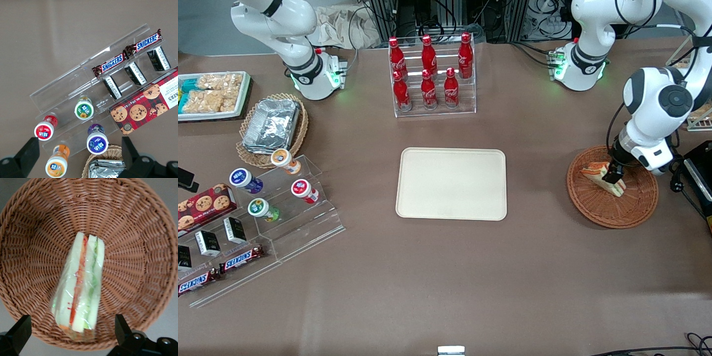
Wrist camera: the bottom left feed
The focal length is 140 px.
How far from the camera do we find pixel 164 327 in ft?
0.95

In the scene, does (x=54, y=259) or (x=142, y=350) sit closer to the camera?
(x=142, y=350)

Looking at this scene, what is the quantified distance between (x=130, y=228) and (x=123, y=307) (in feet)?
0.48

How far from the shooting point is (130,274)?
0.27m

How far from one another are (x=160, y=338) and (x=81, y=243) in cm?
16.2

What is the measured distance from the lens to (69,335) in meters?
0.24

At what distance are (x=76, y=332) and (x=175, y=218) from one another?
0.911ft

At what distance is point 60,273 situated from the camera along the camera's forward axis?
0.27 metres

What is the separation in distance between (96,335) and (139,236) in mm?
192

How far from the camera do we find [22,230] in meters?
0.24

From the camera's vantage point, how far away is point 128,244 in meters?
0.26

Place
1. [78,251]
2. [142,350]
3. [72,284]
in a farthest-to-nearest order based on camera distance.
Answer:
[78,251] → [72,284] → [142,350]

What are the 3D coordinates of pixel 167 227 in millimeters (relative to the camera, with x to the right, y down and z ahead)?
(122, -61, 219)

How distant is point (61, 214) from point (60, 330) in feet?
0.67

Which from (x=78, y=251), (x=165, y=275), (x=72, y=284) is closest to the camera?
(x=72, y=284)

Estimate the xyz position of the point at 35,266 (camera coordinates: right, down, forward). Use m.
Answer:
(-0.097, 0.000, 0.263)

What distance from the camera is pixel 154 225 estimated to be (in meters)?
0.23

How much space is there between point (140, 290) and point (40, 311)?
0.18 meters

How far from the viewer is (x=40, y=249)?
26.3cm

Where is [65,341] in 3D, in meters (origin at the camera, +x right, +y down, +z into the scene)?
(-0.040, 0.125, 0.241)

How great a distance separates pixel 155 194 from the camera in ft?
0.70

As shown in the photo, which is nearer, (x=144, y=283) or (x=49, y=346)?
(x=144, y=283)
